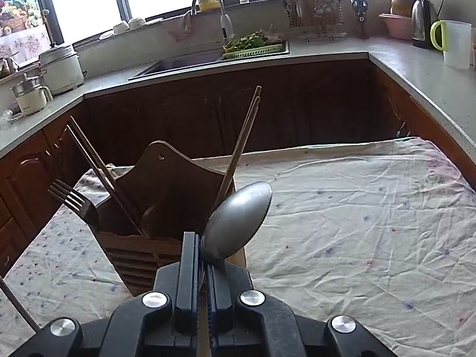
Who's closer to the camera, the wooden holder or the spoon?
The spoon
Whats the length of the spoon
Answer in cm. A rough figure will do.
Approx. 4 cm
